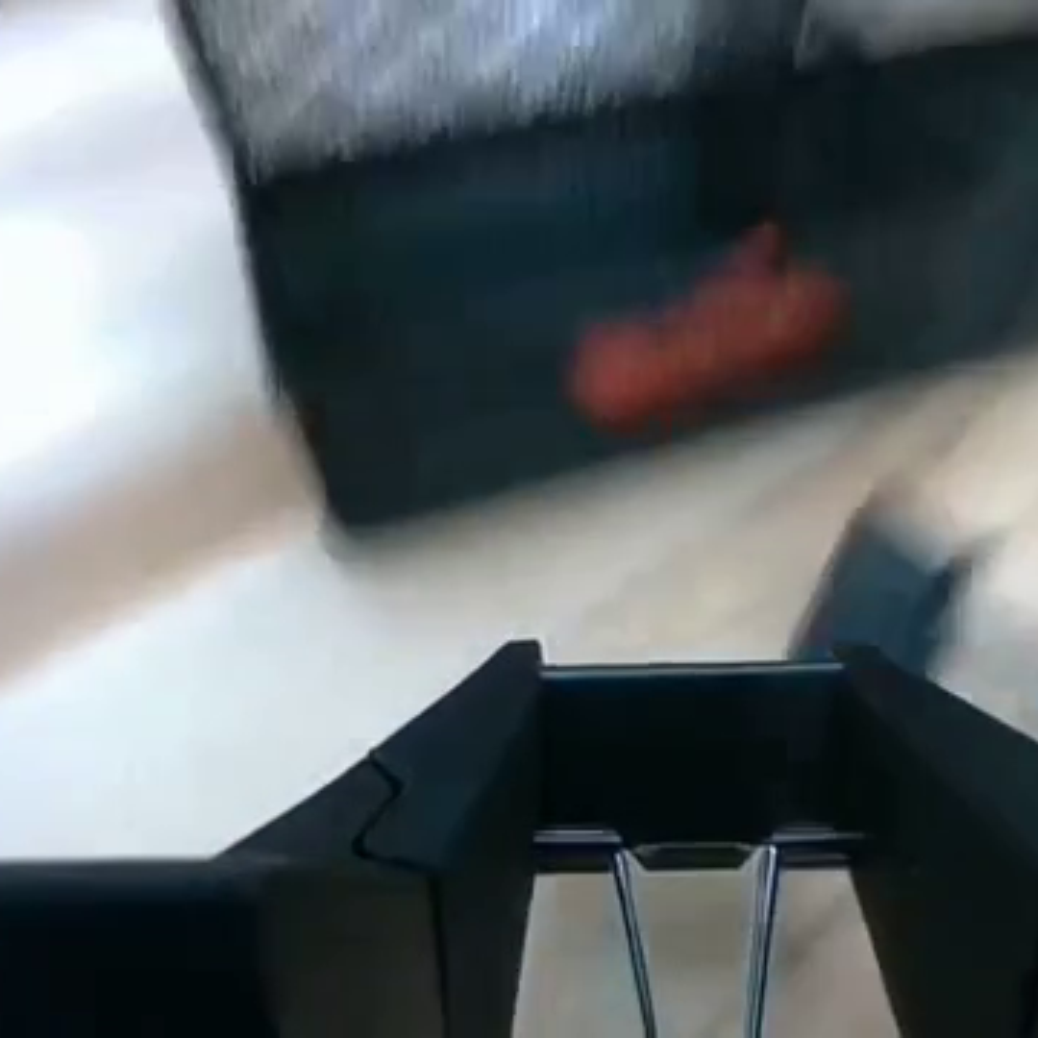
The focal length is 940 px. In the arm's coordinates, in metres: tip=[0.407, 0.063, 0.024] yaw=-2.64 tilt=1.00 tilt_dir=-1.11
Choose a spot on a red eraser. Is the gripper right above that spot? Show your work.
Red eraser: pixel (707, 330)
Going straight down, the gripper lands at: (667, 799)
Gap right in the image: about 0.011 m
Gap up in the image: about 0.091 m
Image right, in the arm's axes = (cos(yaw), sin(yaw)) = (cos(-2.64), sin(-2.64)) = (-0.877, -0.481)
Image up, in the arm's axes = (-sin(yaw), cos(yaw)) = (0.481, -0.877)
Move = gap right * image right + gap up * image up = 0.011 * (-0.877, -0.481) + 0.091 * (0.481, -0.877) = (0.034, -0.085) m
Goal = tip + move = (0.407, 0.063) + (0.034, -0.085) = (0.441, -0.022) m
Length of the move = sqrt(0.034^2 + (-0.085)^2) = 0.092 m
Lined up (within 0.02 m)? 0.092 >= 0.02, so no
